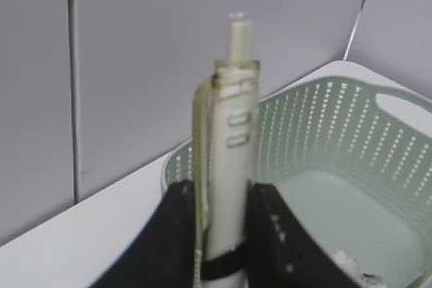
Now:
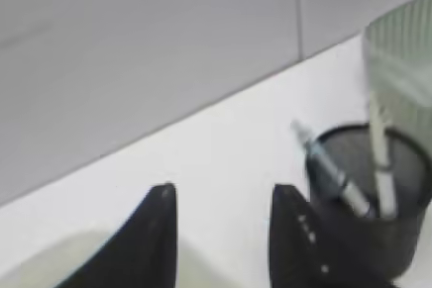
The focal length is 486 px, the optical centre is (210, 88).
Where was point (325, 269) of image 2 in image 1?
on the gripper
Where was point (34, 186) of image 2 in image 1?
out of view
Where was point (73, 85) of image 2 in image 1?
out of view
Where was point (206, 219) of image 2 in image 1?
out of view
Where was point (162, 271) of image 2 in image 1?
on the gripper
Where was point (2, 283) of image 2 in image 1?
out of view
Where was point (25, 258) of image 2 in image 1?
out of view
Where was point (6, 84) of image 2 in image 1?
out of view
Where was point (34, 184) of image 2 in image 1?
out of view
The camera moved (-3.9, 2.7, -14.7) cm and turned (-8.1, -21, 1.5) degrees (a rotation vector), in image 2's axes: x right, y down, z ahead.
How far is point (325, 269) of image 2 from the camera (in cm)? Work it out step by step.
In image 1: it moves with the camera, so can't triangulate
Depth by eye ≈ 8.0 cm
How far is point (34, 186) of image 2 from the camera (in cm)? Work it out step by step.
In image 1: out of view, so can't triangulate
Depth by eye ≈ 51.2 cm
